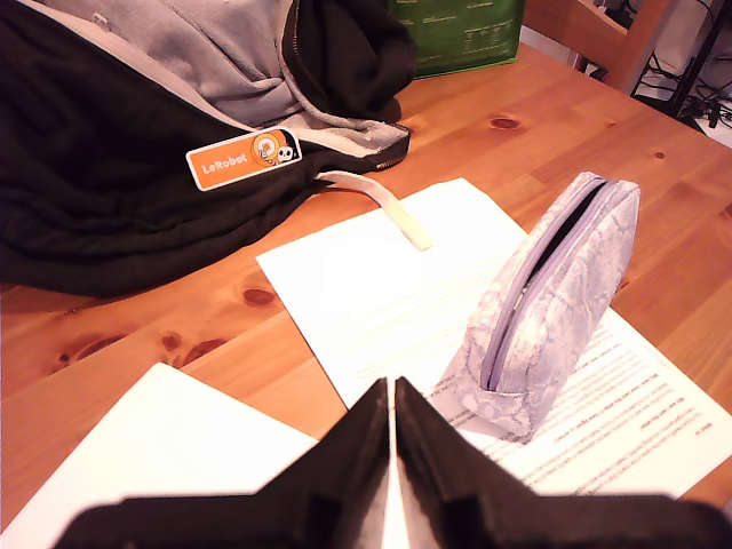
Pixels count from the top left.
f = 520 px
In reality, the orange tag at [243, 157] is 36 mm wide.
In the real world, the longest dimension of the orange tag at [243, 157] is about 101 mm.
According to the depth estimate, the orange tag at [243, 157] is 466 mm from the camera.
